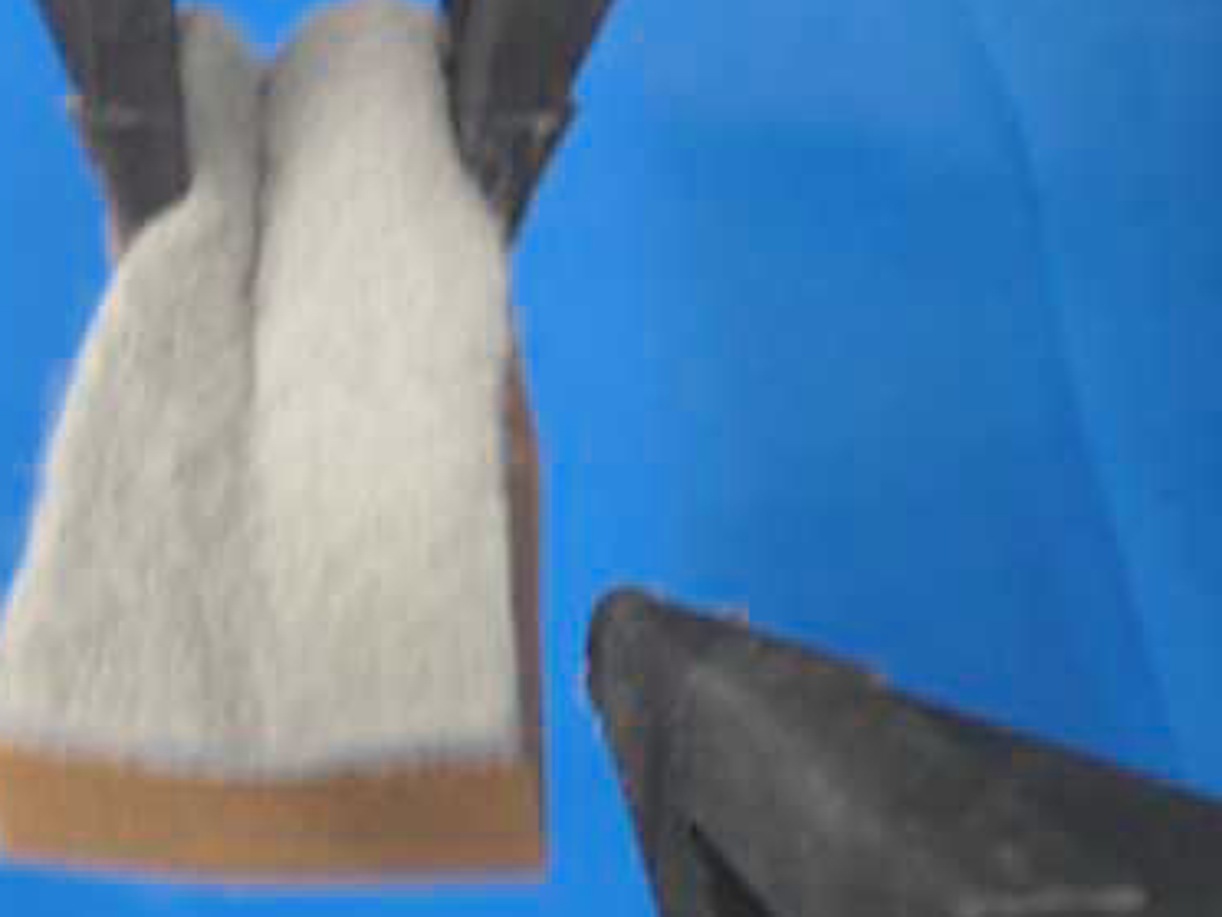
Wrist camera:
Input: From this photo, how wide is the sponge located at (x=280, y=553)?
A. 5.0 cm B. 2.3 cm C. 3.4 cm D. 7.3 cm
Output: A.
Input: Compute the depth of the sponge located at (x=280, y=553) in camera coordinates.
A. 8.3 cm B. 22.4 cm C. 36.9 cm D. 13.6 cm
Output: B.
